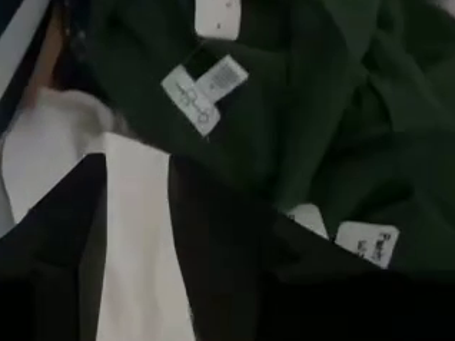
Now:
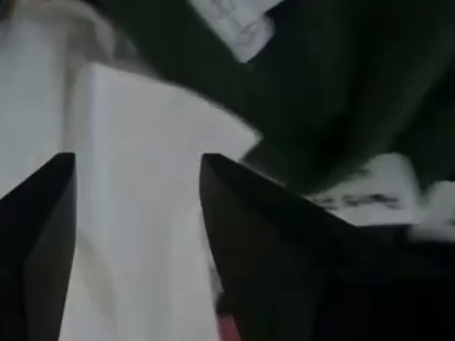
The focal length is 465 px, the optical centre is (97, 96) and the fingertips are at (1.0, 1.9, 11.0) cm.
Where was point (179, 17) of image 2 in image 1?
[161, 103]
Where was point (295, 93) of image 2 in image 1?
[238, 158]
